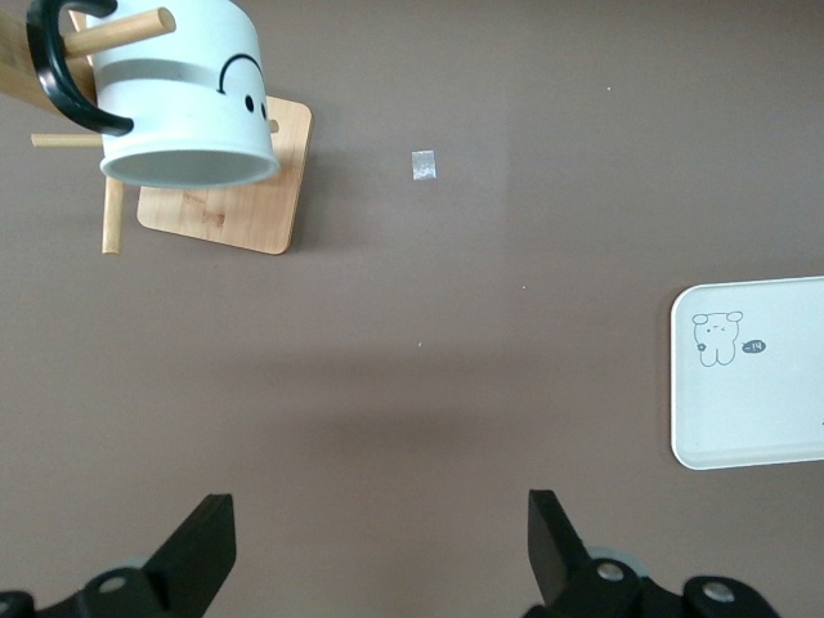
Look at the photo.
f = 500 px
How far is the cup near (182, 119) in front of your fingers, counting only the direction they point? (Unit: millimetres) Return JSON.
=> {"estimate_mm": 104}
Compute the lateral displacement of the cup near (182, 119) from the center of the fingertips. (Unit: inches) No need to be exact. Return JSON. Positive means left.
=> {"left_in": 4}
